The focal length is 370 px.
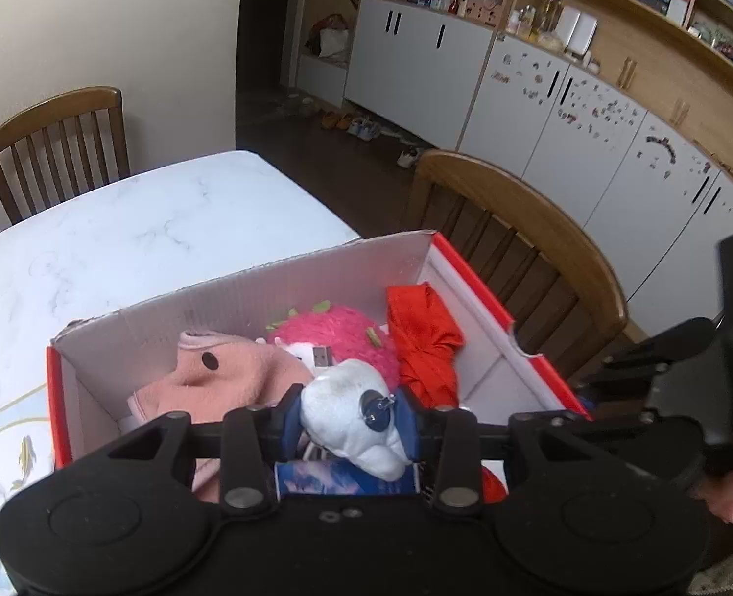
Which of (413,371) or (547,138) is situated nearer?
(413,371)

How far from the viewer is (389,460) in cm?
12.2

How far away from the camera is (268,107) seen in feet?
7.39

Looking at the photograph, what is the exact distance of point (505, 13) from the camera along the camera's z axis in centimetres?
121.5

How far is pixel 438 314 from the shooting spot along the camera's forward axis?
25.9cm

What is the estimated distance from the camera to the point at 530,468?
0.07 m

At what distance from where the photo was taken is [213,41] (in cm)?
81.6

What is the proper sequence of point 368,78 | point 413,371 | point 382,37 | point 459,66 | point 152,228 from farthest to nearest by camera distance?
point 368,78
point 382,37
point 459,66
point 152,228
point 413,371

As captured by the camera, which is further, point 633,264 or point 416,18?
point 416,18

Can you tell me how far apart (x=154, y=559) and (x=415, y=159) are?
2114 mm

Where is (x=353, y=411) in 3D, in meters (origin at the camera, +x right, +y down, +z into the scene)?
(-0.004, 0.039, 0.123)

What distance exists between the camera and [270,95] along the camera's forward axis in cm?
237.7

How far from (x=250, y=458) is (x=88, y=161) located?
1077mm

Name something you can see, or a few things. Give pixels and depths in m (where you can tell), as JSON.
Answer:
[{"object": "patterned mat", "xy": [4, 444]}, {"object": "white plush toy", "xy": [346, 415], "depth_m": 0.122}, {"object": "marble table", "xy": [131, 238], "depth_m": 0.337}, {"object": "red cardboard box", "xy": [224, 292], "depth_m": 0.204}]

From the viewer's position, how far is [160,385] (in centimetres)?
20.1

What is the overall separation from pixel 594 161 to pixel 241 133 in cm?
193.3

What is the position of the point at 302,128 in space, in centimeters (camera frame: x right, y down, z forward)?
(-40.2, -109.6, 215.7)

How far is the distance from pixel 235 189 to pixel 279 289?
10.15 inches
